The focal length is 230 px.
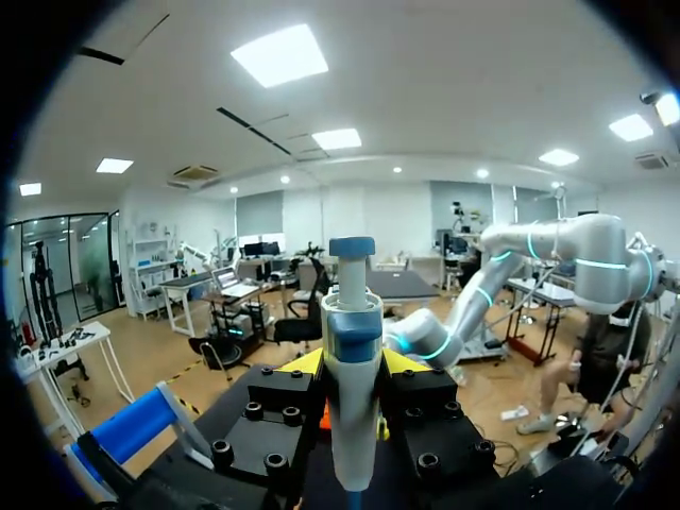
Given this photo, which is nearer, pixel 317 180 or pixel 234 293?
pixel 234 293

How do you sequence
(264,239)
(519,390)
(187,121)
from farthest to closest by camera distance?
(264,239) → (187,121) → (519,390)

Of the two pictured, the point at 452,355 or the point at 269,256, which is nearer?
the point at 452,355

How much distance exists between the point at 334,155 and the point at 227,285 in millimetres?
2724

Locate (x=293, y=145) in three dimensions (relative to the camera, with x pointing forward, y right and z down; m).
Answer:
(2.910, -0.853, -1.789)

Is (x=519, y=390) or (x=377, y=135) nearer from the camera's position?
(x=519, y=390)

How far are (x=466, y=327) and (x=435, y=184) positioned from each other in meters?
5.091

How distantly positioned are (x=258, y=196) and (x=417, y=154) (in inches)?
164.38

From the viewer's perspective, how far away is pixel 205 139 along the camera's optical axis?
209.8 cm

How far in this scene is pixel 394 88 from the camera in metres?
1.611

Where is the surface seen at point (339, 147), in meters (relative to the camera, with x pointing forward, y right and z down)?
(3.070, -0.184, -1.799)

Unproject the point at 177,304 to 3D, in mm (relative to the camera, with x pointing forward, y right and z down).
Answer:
(3645, -3627, 795)

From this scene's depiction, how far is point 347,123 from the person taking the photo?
2374mm

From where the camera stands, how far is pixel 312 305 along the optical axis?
194.8 centimetres

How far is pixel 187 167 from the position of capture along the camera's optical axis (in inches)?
109.54

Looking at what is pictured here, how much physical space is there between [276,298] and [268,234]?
206.0 cm

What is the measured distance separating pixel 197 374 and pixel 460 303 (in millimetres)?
2387

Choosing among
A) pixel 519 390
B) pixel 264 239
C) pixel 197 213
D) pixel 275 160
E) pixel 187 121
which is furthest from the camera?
pixel 264 239

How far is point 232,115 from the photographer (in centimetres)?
174.7

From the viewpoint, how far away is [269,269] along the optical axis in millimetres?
5318

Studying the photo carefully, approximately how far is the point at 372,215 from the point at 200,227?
4240 mm

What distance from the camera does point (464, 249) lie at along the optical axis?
4767mm

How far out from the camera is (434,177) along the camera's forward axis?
461.2 cm
